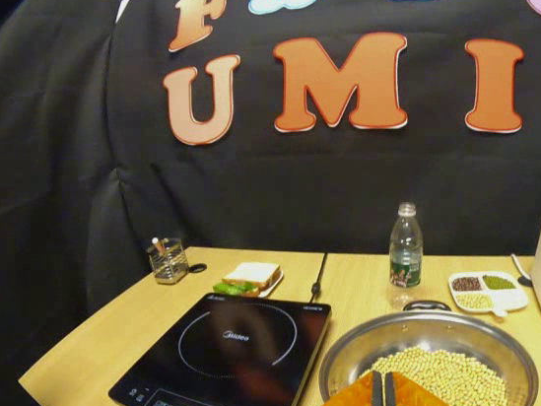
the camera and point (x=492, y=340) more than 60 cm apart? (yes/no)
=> no
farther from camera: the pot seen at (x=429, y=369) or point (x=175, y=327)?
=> point (x=175, y=327)
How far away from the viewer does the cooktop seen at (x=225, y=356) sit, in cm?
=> about 38.2 cm
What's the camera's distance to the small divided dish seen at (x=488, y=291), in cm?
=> about 47.5 cm
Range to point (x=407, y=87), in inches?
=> about 27.1 in
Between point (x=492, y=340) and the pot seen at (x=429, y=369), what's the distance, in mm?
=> about 96 mm
